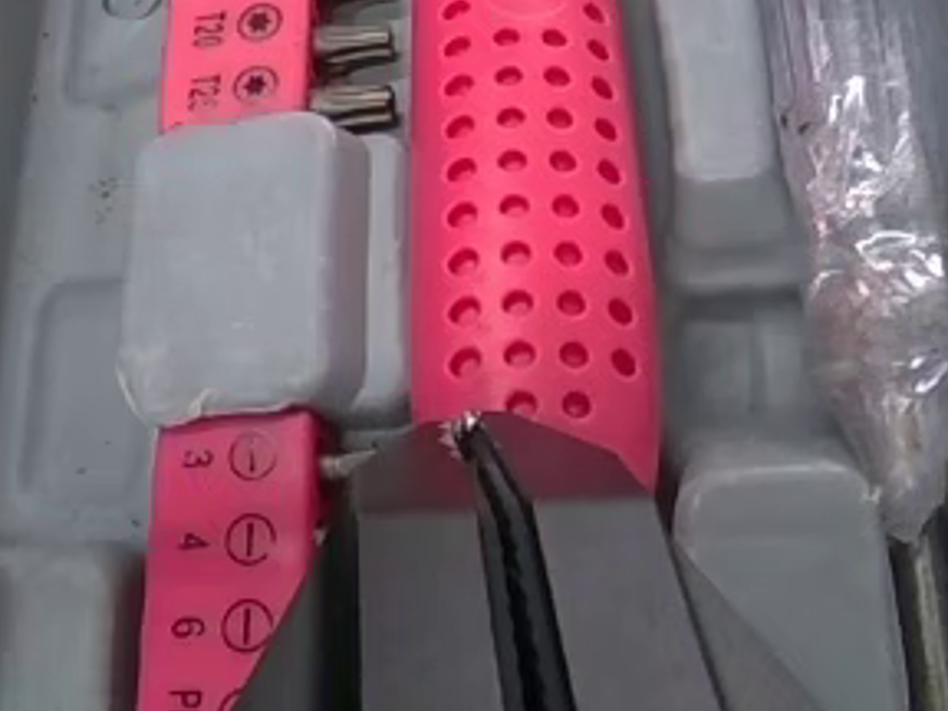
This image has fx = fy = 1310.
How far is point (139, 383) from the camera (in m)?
0.125
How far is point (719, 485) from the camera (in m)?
0.109
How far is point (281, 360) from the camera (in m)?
0.121
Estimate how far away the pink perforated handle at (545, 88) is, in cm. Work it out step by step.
True span ≈ 2.0 cm
Edges: (411, 92), (625, 87)
Apparent span = √((625 - 411)² + (92 - 87)²) = 214 px
Distance from the camera = focal length · true span / apparent span = 1310 · 2.0 / 214 = 12.2 cm
